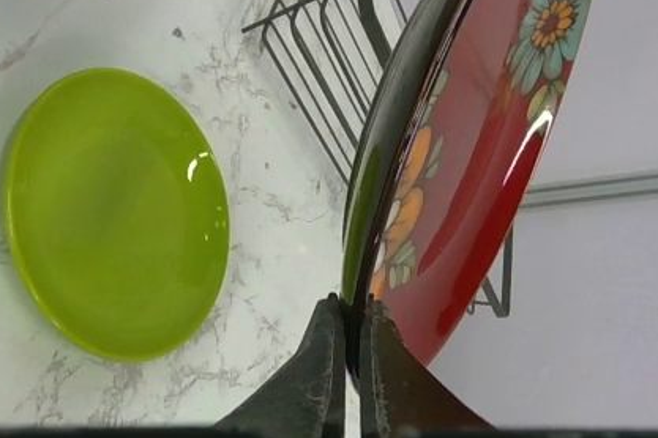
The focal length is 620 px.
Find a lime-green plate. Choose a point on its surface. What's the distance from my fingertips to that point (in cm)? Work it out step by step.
Where the fingertips would meet: at (355, 317), depth ≈ 14.9 cm
Lime-green plate: at (114, 211), depth ≈ 31.9 cm
Forward = object depth - fingertip depth = 31.9 - 14.9 = 17.0 cm
Right of the fingertips ≈ -12.7 cm
Down from the fingertips ≈ -3.1 cm
Distance = √(forward² + right² + down²) = √(17.0² + (-12.7)² + (-3.1)²) = 21.4 cm
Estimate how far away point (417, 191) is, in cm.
17.2
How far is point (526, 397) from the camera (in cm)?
70.7
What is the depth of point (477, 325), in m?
0.805
